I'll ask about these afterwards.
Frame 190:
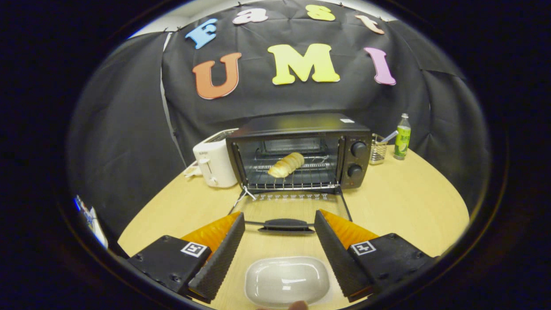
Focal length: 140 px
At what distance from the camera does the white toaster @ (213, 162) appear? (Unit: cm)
36.9 cm
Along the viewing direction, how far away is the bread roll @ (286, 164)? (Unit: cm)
34.3 cm
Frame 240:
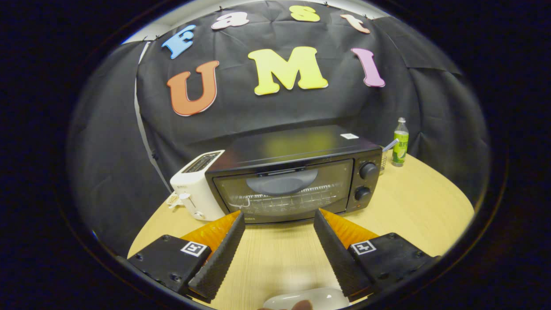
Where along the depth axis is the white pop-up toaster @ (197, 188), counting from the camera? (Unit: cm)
26.4 cm
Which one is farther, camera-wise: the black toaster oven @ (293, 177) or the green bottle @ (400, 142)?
the green bottle
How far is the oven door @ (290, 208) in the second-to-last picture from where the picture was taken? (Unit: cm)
31.8 cm
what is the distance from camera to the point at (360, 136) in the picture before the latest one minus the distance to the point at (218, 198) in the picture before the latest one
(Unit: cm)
-11.8 cm
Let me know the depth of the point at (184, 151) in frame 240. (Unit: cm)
63.2 cm
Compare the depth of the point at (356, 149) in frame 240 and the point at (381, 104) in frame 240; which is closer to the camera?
the point at (356, 149) in frame 240
